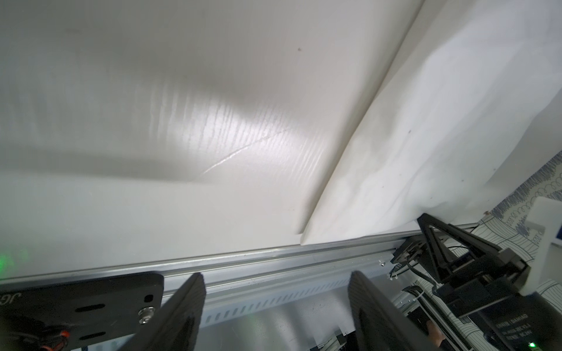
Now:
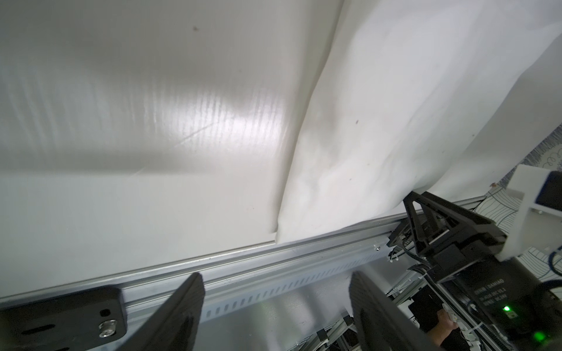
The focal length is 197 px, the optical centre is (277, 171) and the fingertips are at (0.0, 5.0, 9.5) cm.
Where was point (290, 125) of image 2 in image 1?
[339, 134]
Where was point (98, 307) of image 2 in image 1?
[144, 292]
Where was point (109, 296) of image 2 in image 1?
[156, 282]
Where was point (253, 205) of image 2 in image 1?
[292, 204]
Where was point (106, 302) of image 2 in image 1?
[153, 288]
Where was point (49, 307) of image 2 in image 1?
[103, 286]
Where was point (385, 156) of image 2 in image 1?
[416, 169]
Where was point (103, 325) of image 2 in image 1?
[142, 311]
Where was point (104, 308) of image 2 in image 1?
[149, 293]
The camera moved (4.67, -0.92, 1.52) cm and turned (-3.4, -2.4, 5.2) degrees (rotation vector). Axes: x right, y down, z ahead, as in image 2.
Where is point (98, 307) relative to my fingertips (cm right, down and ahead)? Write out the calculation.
In image 1: (144, 292)
Lens distortion: small
Corrected for the turn = (144, 292) rotated by (3.4, 2.4, -5.2) degrees = (170, 284)
Disparity in x = 170 − 98 = 72 px
Pixels from centre = 170 − 277 = -107 px
Depth = (focal length × move right − pixels from centre × move ahead) / disparity = (197 × 4.67 − (-107) × 1.52) / 72 = (919.99 − (-162.64)) / 72 = 1082.63 / 72 = 15.0 cm
Right of the camera ≈ -13.6 cm
Down from the camera ≈ 9.8 cm
From the fingertips = (right, down, depth) − fingertips = (-13.6, 9.8, 15.0) − (0.0, 5.0, 9.5) = (-13.6, 4.8, 5.5) cm
Would the fingertips close on that exact spot? no
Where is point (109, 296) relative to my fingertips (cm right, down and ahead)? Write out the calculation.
In image 1: (156, 282)
Lens distortion: small
Corrected for the turn = (156, 282) rotated by (3.4, 2.4, -5.2) degrees = (180, 274)
Disparity in x = 180 − 109 = 71 px
Pixels from centre = 180 − 277 = -97 px
Depth = (focal length × move right − pixels from centre × move ahead) / disparity = (197 × 4.67 − (-97) × 1.52) / 71 = (919.99 − (-147.44)) / 71 = 1067.43 / 71 = 15.0 cm
Right of the camera ≈ -12.8 cm
Down from the camera ≈ 9.0 cm
From the fingertips = (right, down, depth) − fingertips = (-12.8, 9.0, 15.0) − (0.0, 5.0, 9.5) = (-12.8, 4.0, 5.5) cm
Would the fingertips close on that exact spot? no
